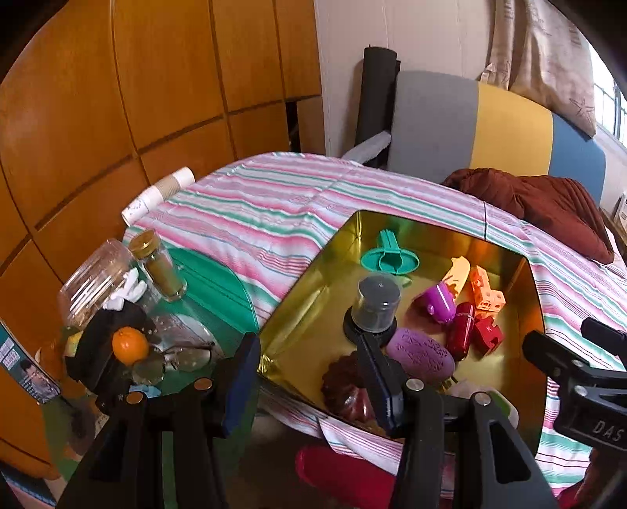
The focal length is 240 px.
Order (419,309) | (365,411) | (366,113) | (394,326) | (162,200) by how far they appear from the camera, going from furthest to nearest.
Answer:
(366,113) → (162,200) → (419,309) → (394,326) → (365,411)

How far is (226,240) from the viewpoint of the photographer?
1.265 feet

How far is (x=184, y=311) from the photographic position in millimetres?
293

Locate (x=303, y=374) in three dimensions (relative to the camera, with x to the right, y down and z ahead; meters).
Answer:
(-0.004, 0.100, 0.223)

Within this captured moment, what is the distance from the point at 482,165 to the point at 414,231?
0.81 metres

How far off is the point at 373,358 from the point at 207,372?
20.5cm

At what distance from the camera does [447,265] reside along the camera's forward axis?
0.31m

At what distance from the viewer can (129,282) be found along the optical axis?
11.78 inches

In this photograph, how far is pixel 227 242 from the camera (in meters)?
0.38

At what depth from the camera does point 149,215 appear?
52.2 cm

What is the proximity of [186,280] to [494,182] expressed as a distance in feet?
2.16

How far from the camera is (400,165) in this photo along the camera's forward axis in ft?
3.17

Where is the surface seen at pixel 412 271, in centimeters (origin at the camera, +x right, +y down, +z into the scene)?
(14.2, -0.2, 30.6)

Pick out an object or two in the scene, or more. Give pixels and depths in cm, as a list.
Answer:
- green desk (211, 274): 33.5 cm
- orange (130, 345): 21.3 cm

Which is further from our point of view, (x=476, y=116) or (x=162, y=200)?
(x=476, y=116)

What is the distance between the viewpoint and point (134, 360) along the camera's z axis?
214mm

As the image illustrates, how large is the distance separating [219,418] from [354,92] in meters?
1.50

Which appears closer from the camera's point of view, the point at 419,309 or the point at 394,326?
the point at 394,326
